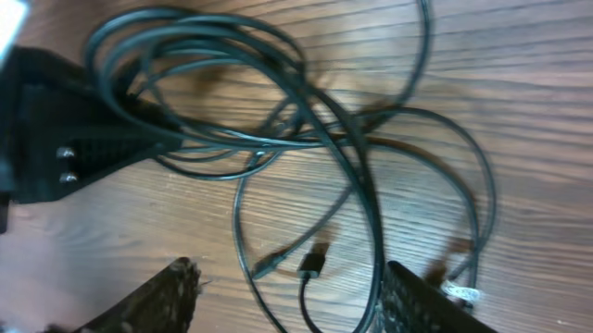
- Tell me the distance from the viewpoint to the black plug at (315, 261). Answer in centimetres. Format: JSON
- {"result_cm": 22.4}
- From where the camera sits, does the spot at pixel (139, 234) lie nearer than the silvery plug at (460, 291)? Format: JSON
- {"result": false}
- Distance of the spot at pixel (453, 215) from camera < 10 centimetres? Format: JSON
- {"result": false}
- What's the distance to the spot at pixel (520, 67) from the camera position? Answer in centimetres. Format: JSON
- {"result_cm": 14.4}
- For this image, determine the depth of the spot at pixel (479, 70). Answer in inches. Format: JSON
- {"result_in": 5.9}
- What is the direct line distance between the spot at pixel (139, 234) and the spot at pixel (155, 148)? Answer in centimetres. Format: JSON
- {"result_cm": 16.5}
